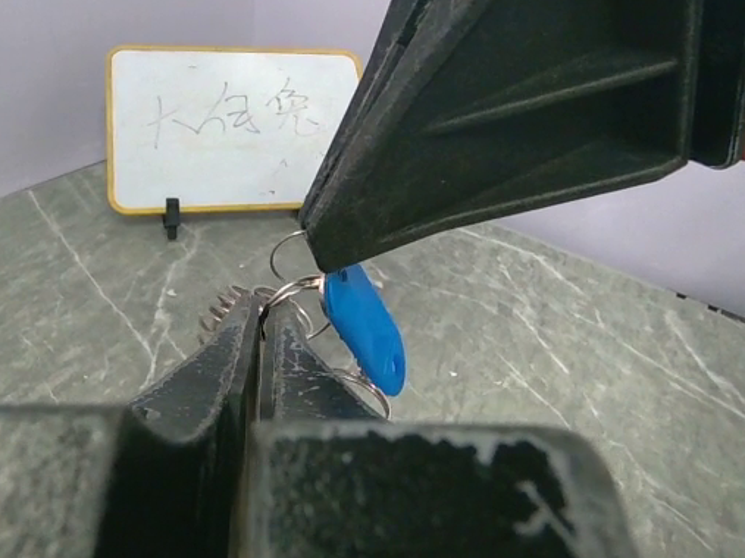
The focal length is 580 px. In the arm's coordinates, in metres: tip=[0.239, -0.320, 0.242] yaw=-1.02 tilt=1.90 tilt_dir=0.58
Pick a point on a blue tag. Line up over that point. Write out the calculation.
Blue tag: pixel (356, 309)
Where the gripper would land: (295, 318)
Error right in the picture ≈ 0.015 m
Error up in the picture ≈ -0.004 m
Picture right, in the arm's axes = (cos(yaw), sin(yaw)) = (cos(-1.02), sin(-1.02)) = (0.523, -0.852)
Picture up, in the arm's axes = (-sin(yaw), cos(yaw)) = (0.852, 0.523)
Move = error right · picture right + error up · picture up = 0.015 · (0.523, -0.852) + (-0.004) · (0.852, 0.523) = (0.004, -0.015) m
New position = tip + move = (0.239, -0.320) + (0.004, -0.015) = (0.243, -0.335) m
Length of the move = √(0.004² + (-0.015)²) = 0.016 m
Already lined up (within 0.02 m)? 0.016 < 0.02, so yes
